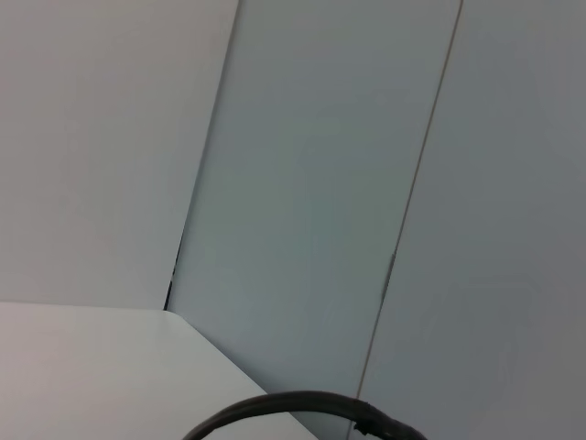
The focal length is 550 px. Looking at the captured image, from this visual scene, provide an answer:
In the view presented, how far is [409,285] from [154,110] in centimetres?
44.3

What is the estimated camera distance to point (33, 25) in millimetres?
656

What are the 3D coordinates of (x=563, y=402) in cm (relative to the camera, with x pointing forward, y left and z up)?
(40.3, -19.0, -13.1)

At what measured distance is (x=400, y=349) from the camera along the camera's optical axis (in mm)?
527

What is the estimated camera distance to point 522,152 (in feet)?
1.491

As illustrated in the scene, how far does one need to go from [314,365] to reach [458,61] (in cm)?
34.5

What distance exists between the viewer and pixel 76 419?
1.600 ft

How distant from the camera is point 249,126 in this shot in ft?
2.478

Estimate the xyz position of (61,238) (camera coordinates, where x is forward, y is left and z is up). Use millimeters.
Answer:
(737, 313, -23)

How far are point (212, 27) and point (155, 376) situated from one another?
0.478 metres

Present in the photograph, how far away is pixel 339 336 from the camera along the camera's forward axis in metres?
0.588

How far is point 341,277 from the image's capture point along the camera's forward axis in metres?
0.595

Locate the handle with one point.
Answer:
(276, 402)

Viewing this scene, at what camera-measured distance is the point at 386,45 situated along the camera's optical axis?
585 mm

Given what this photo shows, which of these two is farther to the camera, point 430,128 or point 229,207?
point 229,207

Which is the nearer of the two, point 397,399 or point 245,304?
point 397,399

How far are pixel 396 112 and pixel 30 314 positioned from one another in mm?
504

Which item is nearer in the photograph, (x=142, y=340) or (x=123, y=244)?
(x=142, y=340)
